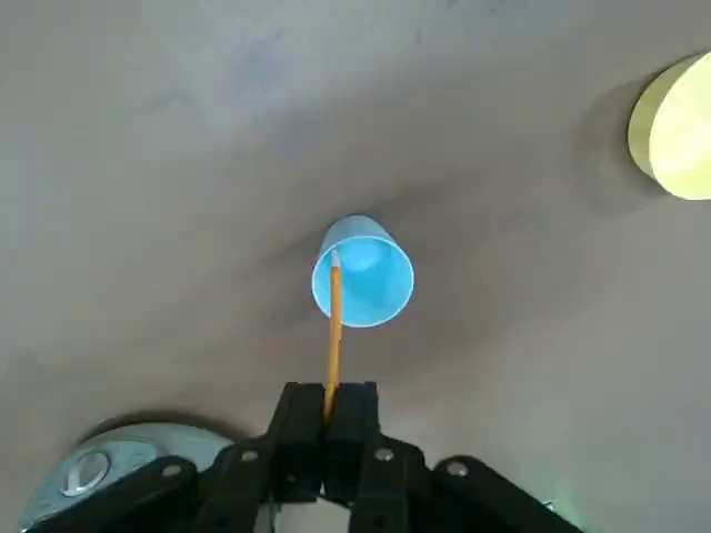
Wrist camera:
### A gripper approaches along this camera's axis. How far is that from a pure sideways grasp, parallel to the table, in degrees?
66 degrees

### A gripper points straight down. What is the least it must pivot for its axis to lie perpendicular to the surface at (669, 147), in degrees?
3 degrees

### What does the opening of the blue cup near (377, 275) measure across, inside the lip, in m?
0.070 metres

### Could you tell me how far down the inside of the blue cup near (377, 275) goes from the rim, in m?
0.075 metres

